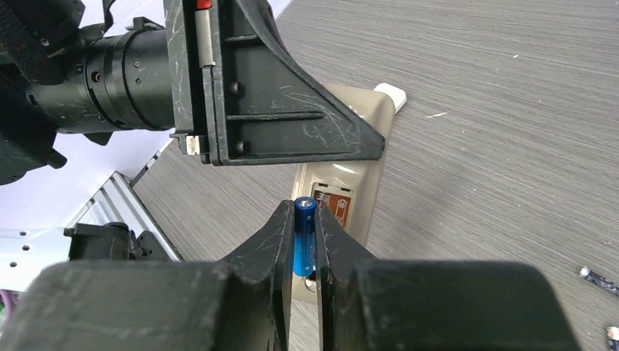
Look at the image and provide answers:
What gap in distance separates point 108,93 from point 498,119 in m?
0.39

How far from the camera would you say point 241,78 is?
16.4 cm

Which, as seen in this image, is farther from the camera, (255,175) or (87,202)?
(87,202)

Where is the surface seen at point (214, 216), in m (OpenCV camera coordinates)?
(-0.151, 0.062, 0.494)

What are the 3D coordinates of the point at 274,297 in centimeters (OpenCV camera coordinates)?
(-0.8, 2.7, 7.1)

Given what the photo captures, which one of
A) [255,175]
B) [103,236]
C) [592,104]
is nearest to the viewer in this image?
[592,104]

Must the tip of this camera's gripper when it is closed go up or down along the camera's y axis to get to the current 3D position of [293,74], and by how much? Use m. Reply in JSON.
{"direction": "up", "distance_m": 0.069}

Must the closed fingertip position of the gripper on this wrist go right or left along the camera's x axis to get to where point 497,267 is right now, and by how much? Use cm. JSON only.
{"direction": "right", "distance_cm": 2.3}

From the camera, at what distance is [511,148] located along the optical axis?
35.2 cm

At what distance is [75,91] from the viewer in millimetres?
178

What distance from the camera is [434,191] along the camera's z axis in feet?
1.20

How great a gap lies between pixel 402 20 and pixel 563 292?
43.7 centimetres

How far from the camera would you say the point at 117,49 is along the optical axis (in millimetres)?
171

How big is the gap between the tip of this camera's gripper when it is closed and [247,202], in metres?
0.34

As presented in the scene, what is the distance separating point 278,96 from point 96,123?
0.12m

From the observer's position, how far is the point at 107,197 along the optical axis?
637 millimetres

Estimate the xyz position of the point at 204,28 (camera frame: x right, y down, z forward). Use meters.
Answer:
(-0.053, -0.073, 0.154)

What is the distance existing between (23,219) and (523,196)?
0.82m

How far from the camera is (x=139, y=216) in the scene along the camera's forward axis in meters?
0.57

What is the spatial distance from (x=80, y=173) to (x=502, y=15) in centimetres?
79.0

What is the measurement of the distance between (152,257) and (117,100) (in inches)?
15.20

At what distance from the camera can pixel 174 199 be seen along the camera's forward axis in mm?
551

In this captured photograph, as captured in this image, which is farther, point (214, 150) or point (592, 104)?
point (592, 104)

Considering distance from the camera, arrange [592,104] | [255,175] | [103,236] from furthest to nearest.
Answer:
[255,175]
[103,236]
[592,104]

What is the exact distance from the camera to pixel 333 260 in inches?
3.22

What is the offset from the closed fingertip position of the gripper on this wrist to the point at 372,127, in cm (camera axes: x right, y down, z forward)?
(3.5, -4.2, 1.3)

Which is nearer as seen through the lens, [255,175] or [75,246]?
[75,246]
